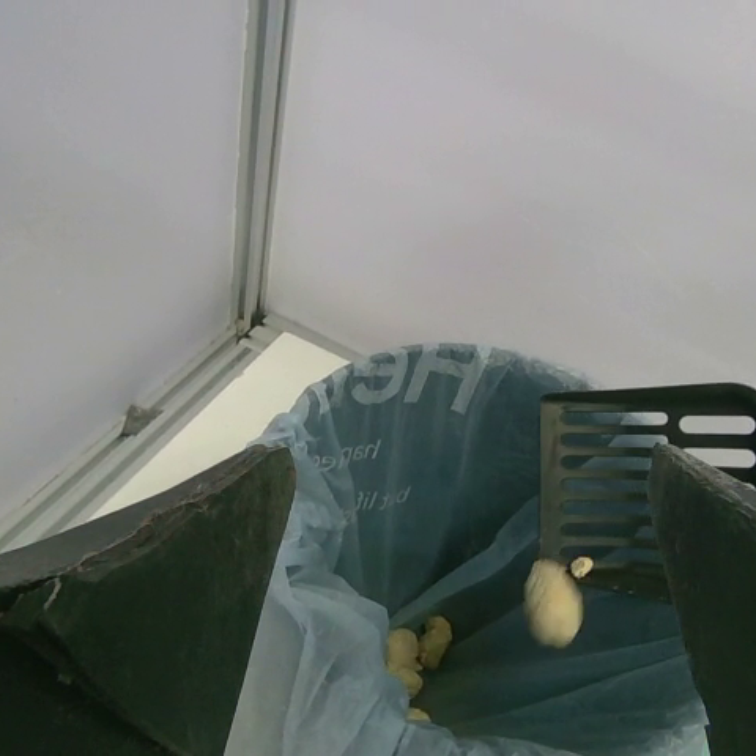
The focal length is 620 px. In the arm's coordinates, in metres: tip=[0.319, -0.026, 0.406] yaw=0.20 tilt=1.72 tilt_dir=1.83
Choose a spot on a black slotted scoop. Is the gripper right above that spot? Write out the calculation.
Black slotted scoop: at (599, 433)
Spot straight below the gripper: (363, 661)
Error right in the image ≈ 0.093 m
Error up in the image ≈ 0.112 m
Image right, in the arm's axes = (cos(yaw), sin(yaw)) = (cos(0.20), sin(0.20)) = (0.980, 0.199)
Image up, in the arm's axes = (-sin(yaw), cos(yaw)) = (-0.199, 0.980)
Move = error right · image right + error up · image up = 0.093 · (0.980, 0.199) + 0.112 · (-0.199, 0.980) = (0.069, 0.128) m
Goal = tip + move = (0.319, -0.026) + (0.069, 0.128) = (0.388, 0.102) m
Distance to move = √(0.069² + 0.128²) = 0.145 m
Lined up (within 0.02 m)? 0.145 ≥ 0.02, so no
